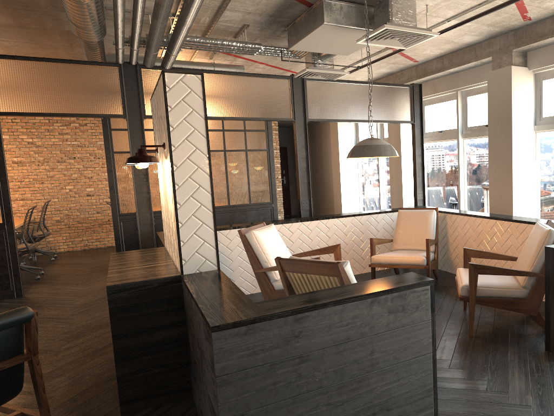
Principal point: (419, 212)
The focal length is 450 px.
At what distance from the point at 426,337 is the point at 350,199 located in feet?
27.5

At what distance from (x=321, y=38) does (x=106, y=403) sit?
150 inches

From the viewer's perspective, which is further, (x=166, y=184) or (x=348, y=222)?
(x=348, y=222)

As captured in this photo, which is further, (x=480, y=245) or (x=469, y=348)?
(x=480, y=245)

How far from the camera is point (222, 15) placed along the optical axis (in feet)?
15.5

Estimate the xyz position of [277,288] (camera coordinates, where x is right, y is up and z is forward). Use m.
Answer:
(-1.38, -0.75, 4.40)

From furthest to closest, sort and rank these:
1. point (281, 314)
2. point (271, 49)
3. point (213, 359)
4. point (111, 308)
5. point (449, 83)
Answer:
point (449, 83) → point (271, 49) → point (111, 308) → point (281, 314) → point (213, 359)

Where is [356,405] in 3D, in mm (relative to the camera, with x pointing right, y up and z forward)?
(-327, -1015, 2365)

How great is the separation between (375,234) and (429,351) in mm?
3752

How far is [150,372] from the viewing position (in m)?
2.86

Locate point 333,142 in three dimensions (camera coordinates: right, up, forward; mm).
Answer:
(-2054, 1657, 10695)

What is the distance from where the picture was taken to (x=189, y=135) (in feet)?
9.44

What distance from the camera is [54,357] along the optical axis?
3.72 meters

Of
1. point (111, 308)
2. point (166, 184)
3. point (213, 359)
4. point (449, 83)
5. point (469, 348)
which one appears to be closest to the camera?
point (213, 359)

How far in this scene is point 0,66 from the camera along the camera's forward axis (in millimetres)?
4582

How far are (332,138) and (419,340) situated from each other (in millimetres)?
8764

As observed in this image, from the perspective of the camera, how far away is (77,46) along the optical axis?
569 cm

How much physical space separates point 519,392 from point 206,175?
97.5 inches

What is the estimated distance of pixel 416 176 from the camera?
24.3 ft

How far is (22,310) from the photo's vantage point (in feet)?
7.96

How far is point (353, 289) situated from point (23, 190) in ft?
30.3

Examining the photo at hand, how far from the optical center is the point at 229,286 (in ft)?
8.51

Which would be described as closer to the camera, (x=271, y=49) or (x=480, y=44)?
(x=271, y=49)
